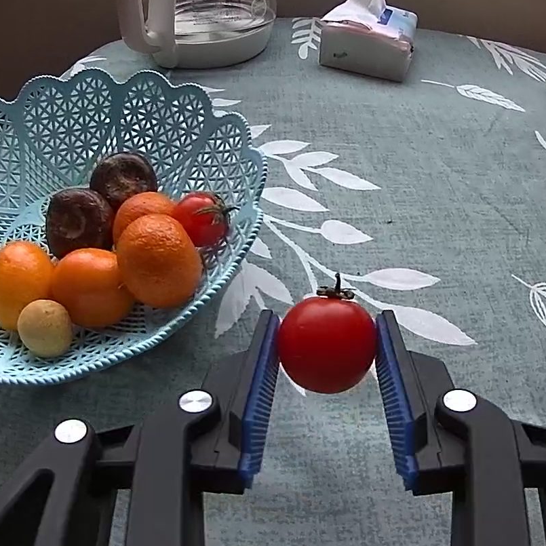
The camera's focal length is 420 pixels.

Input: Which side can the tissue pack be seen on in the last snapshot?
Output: Right.
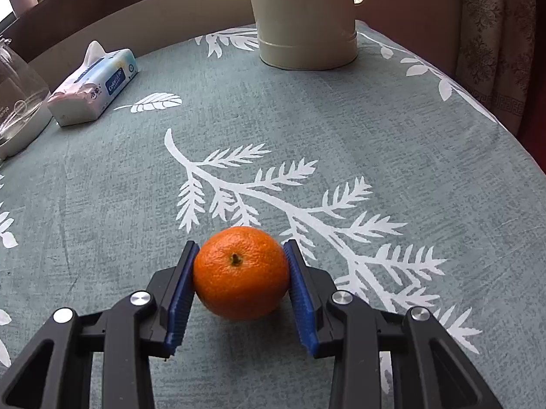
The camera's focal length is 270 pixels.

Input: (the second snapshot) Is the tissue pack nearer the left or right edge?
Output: Left.
